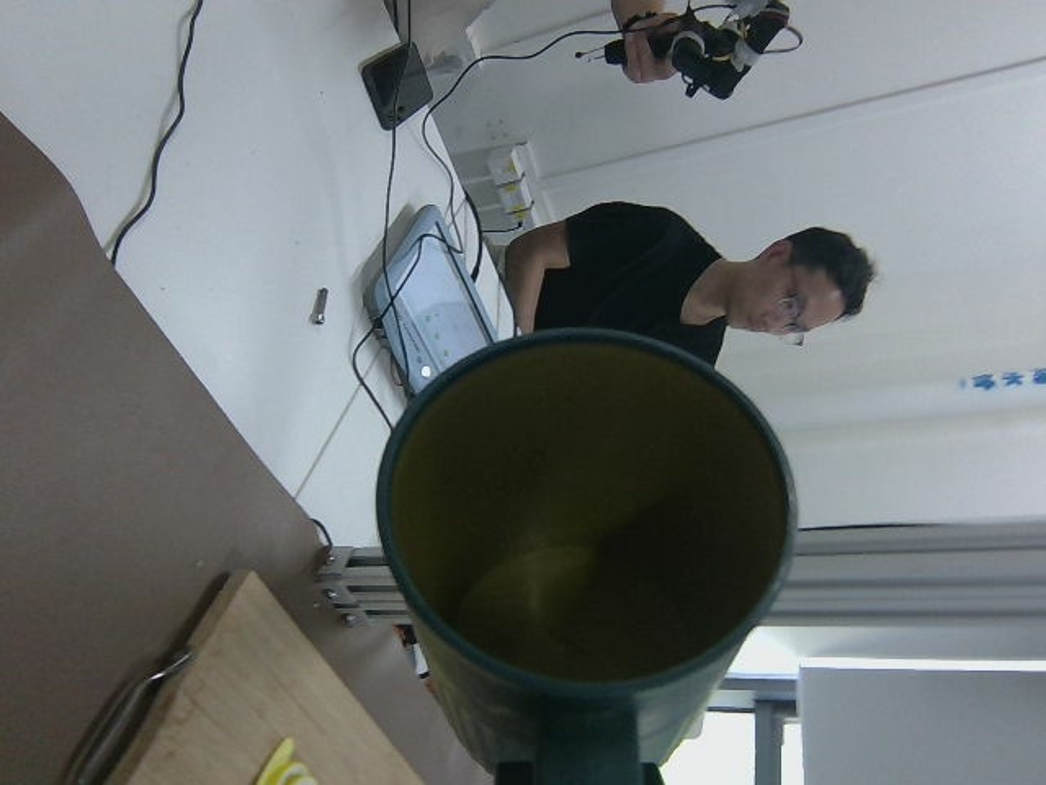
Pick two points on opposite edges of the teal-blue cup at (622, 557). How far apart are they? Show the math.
Real size ≈ 7.4 cm
Endpoints: (386, 557), (790, 557)
Apparent size = 790 − 386 = 404 px
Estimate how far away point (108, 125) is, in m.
0.571
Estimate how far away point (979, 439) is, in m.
2.335
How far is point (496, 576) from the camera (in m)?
0.207
